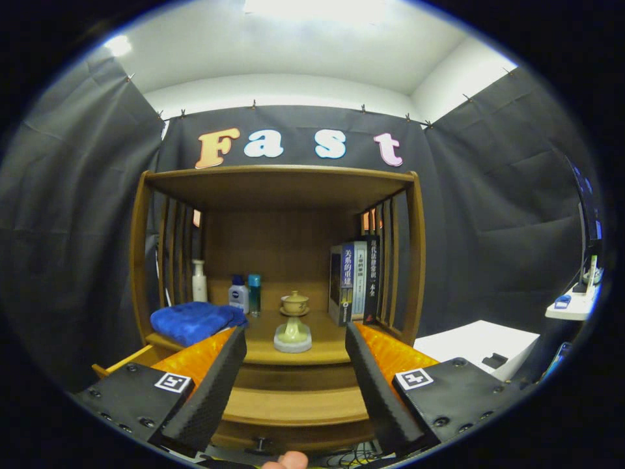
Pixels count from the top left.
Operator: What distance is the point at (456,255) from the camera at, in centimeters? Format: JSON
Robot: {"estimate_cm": 124.7}
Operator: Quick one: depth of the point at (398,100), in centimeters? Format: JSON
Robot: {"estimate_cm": 163.8}
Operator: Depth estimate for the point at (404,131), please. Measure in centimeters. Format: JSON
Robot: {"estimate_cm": 149.7}
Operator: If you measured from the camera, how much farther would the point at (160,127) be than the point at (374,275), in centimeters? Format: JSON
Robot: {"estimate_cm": 57.7}
